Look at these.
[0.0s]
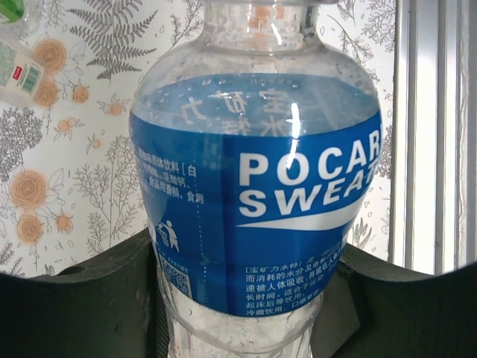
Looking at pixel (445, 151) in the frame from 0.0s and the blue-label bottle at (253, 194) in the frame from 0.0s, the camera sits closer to the blue-label bottle at (253, 194) in the frame from 0.0s.
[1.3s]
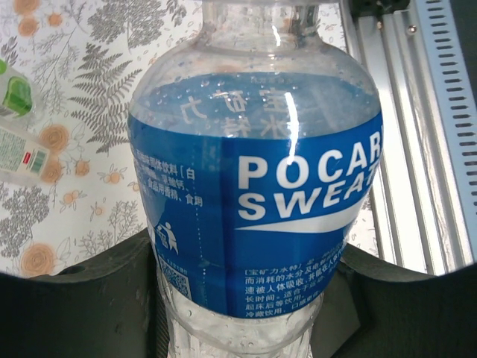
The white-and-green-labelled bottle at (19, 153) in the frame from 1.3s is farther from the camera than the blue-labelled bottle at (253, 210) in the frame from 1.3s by 25.1 centimetres.
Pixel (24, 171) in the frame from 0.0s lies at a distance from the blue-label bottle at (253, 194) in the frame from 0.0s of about 34.7 centimetres.
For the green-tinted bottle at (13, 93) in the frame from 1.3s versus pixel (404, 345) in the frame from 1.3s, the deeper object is the green-tinted bottle at (13, 93) in the frame from 1.3s.
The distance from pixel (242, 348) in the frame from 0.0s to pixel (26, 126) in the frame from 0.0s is 34.7 centimetres.
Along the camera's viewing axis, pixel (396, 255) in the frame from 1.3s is 30.5 centimetres out.
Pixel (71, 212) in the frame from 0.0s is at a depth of 30.7 centimetres.
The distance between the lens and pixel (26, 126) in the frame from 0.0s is 31.5 centimetres.
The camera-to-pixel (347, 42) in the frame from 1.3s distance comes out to 35.9 centimetres.
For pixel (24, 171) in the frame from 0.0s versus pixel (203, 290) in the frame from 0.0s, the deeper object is pixel (24, 171) in the frame from 0.0s.
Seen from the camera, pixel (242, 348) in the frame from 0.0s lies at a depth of 7.7 centimetres.
